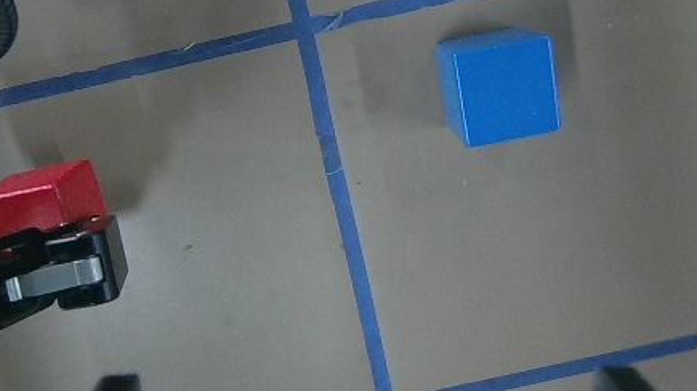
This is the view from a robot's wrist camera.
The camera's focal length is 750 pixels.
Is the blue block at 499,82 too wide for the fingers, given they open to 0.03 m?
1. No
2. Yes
2

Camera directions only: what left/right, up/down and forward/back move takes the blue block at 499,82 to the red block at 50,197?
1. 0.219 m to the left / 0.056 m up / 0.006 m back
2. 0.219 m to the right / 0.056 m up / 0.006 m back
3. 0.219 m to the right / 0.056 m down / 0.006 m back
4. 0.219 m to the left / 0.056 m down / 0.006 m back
4

